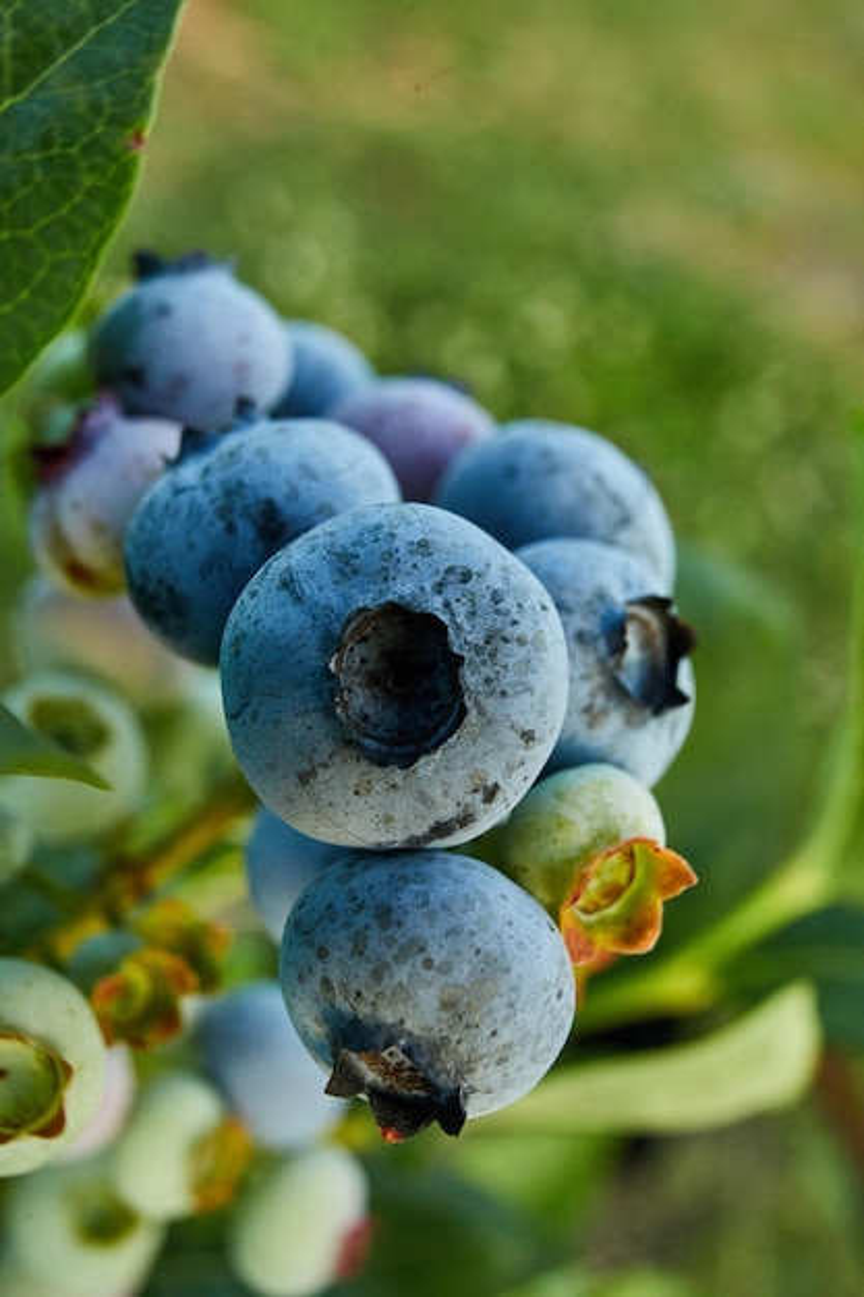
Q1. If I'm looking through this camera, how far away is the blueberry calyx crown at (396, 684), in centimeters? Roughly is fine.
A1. 11

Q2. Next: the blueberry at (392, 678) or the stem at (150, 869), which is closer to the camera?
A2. blueberry

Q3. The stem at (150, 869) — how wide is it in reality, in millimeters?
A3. 2

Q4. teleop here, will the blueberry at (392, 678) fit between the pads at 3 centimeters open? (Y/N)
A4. Y

